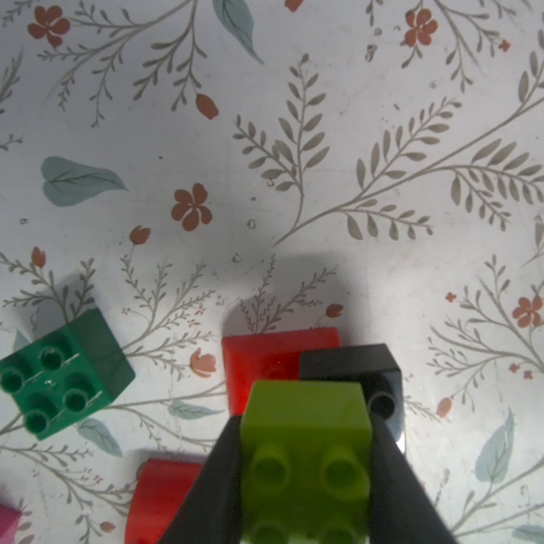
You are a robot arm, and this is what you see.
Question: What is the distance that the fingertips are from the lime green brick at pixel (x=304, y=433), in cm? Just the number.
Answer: 1.9

